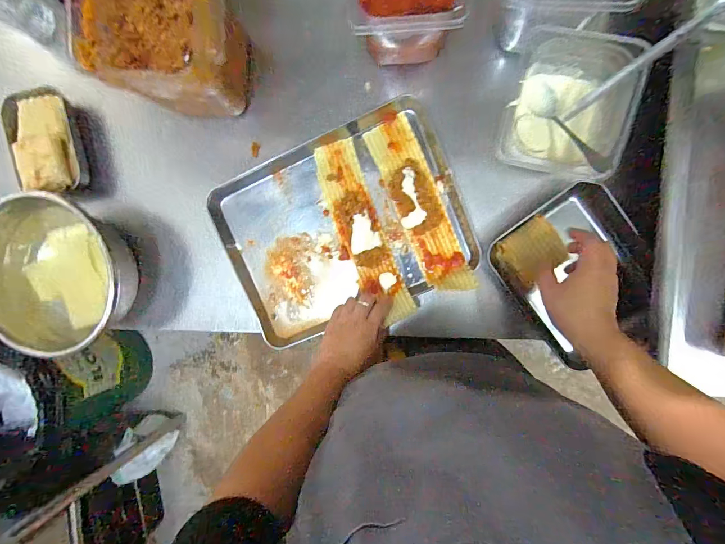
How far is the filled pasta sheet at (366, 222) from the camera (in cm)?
59.9
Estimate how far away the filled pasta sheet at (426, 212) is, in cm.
58.9
